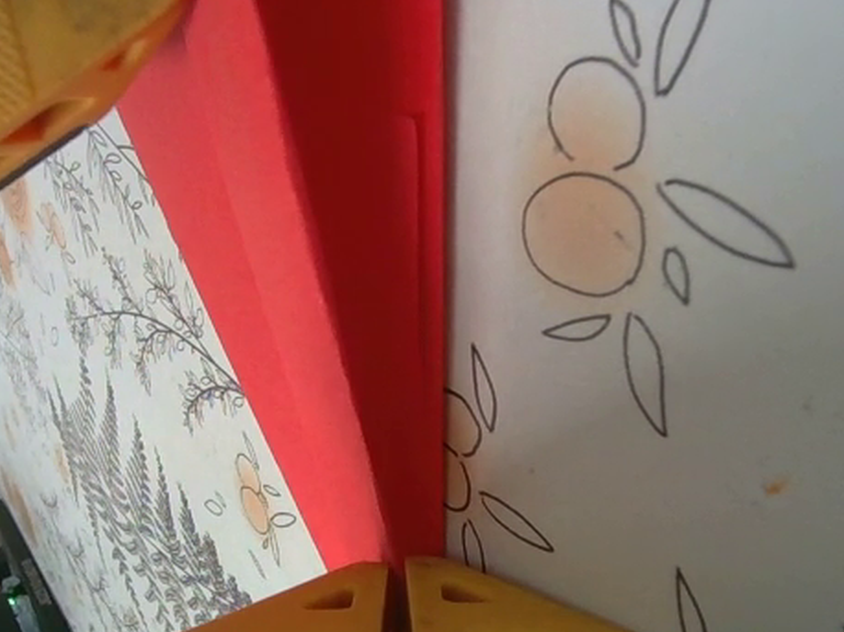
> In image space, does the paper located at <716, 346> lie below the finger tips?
no
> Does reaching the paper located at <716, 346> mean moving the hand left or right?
right
